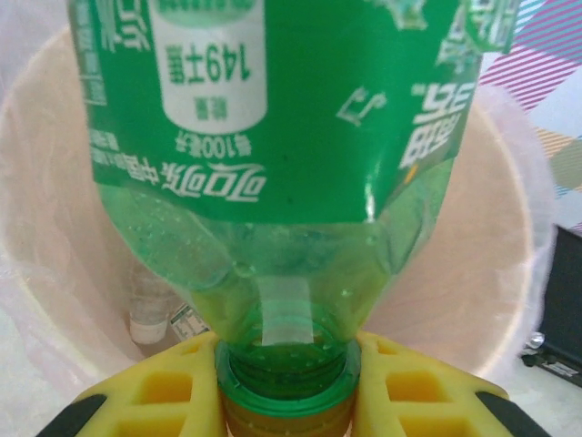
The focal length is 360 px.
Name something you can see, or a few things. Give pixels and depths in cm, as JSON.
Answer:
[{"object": "bin", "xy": [473, 273], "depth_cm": 20.8}, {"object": "green bottle", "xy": [273, 137], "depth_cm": 4.9}]

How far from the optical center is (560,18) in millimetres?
344

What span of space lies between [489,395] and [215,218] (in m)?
0.06

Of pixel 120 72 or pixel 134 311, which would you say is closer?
pixel 120 72

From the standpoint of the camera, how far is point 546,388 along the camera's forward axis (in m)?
0.47

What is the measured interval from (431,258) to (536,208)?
8.4 centimetres

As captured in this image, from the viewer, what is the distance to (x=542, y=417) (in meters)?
0.45

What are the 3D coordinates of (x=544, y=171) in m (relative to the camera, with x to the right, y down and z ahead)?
(0.145, -0.027, 0.198)

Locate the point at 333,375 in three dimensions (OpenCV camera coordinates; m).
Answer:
(0.009, 0.029, 0.067)

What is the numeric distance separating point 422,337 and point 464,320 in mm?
44

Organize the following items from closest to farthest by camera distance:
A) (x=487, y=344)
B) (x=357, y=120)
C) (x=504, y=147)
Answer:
(x=357, y=120)
(x=487, y=344)
(x=504, y=147)

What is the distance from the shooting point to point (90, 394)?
0.204ft

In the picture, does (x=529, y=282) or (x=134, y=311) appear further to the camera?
(x=134, y=311)

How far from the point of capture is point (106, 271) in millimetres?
279

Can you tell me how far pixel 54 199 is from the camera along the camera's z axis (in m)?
0.17

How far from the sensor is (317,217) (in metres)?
0.06

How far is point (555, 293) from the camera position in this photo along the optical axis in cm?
46.6

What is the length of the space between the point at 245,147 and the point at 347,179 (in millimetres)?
16
